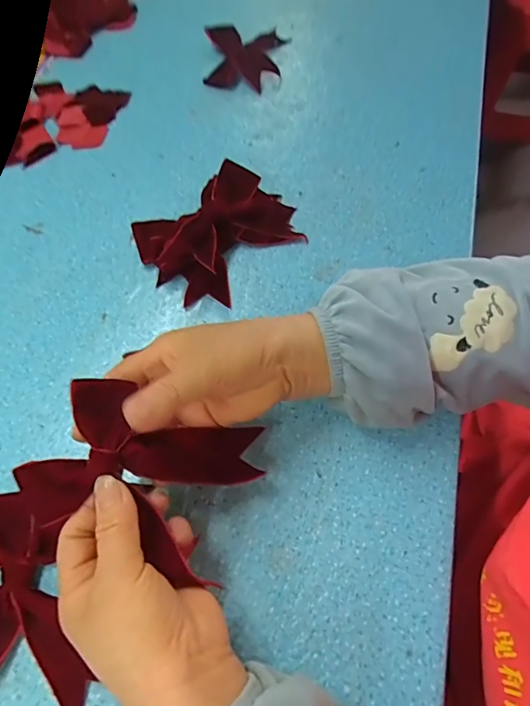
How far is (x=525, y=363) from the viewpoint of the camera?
0.968ft

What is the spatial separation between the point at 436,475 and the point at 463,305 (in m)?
0.12

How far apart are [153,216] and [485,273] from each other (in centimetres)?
30.5

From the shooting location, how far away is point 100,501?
25.1cm

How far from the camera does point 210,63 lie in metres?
0.56

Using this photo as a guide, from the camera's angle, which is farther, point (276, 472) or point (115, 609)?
point (276, 472)

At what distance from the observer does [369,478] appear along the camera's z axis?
12.67 inches

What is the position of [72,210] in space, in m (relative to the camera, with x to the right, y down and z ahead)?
(-0.193, -0.143, 0.459)

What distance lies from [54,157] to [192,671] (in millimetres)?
500

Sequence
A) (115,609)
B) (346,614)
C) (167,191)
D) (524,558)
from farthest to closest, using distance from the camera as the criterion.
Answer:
1. (167,191)
2. (346,614)
3. (524,558)
4. (115,609)

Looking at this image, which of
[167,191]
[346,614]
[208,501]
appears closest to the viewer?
[346,614]

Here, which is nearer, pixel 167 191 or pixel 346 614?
pixel 346 614

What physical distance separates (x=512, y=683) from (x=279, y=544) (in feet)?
0.53

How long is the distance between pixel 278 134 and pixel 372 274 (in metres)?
0.27

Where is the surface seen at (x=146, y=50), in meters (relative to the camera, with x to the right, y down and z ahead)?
(-0.152, -0.390, 0.590)

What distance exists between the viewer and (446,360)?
0.29 metres

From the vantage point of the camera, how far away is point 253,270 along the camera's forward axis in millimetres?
415

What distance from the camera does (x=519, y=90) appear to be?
5.688ft

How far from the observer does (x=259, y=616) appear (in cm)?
28.4

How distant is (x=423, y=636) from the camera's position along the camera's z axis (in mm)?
275

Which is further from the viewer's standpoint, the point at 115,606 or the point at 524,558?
the point at 524,558

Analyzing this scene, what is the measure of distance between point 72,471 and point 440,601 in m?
0.24

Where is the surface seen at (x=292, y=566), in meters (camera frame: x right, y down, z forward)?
(0.018, 0.139, 0.297)
